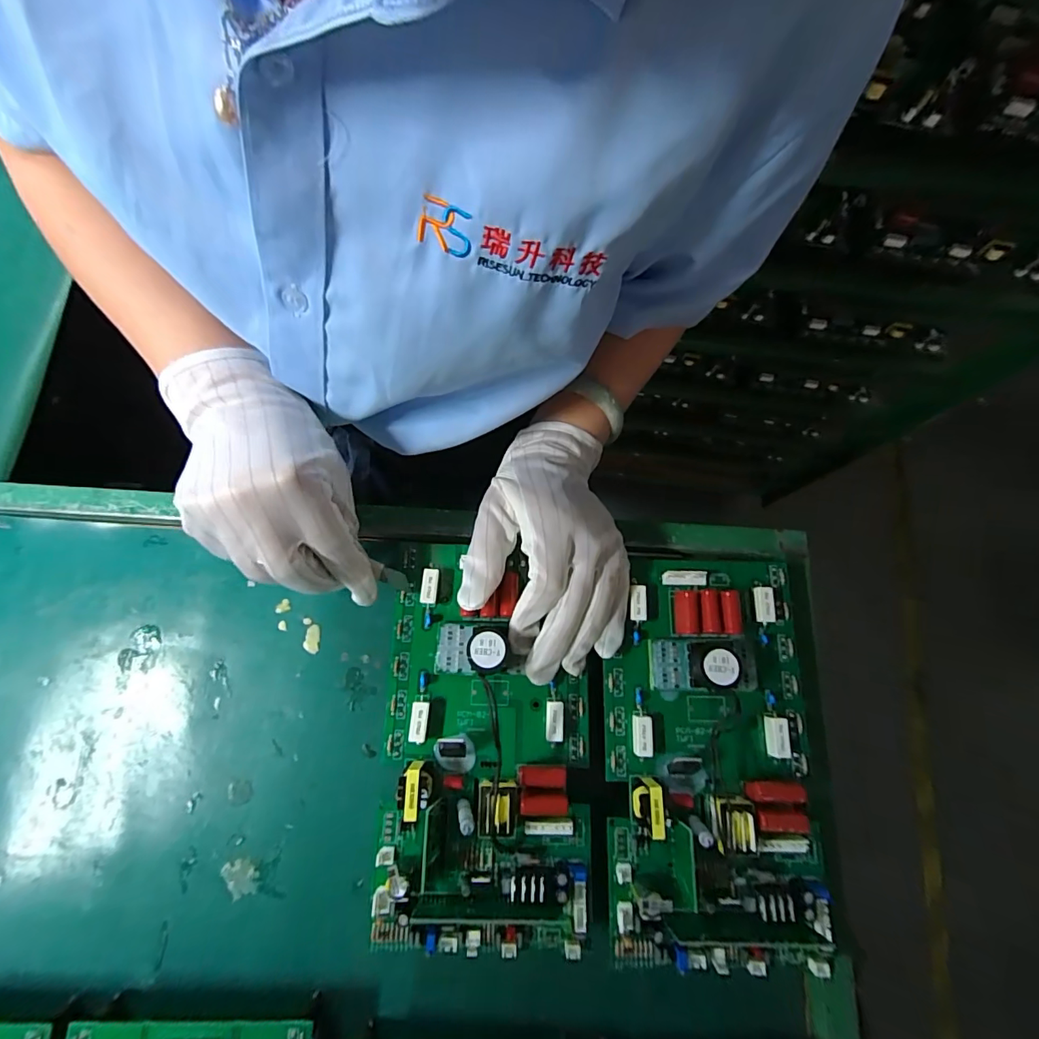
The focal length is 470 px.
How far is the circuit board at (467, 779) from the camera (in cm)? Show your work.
Edges: (459, 547), (427, 952)
True size ≈ 23.9 cm
Size in the image = √((459 - 427)² + (952 - 547)²) = 406 px
Depth = focal length × true size / size in the image = 470 × 23.9 / 406 = 27.7 cm
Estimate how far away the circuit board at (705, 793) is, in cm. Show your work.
Edges: (710, 558), (724, 973)
True size ≈ 24.3 cm
Size in the image = √((724 - 710)² + (973 - 558)²) = 415 px
Depth = focal length × true size / size in the image = 470 × 24.3 / 415 = 27.5 cm
